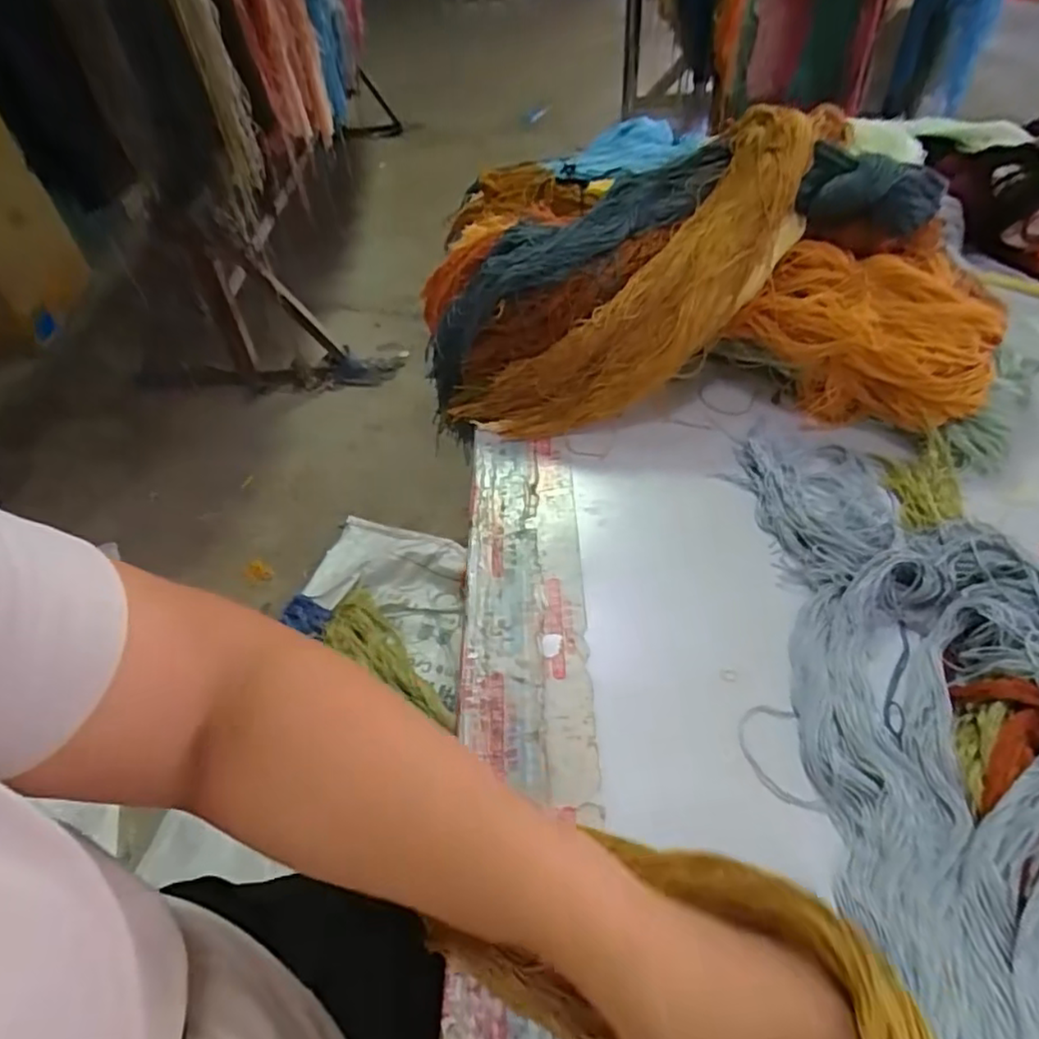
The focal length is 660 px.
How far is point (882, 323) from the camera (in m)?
0.50
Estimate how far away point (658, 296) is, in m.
0.52
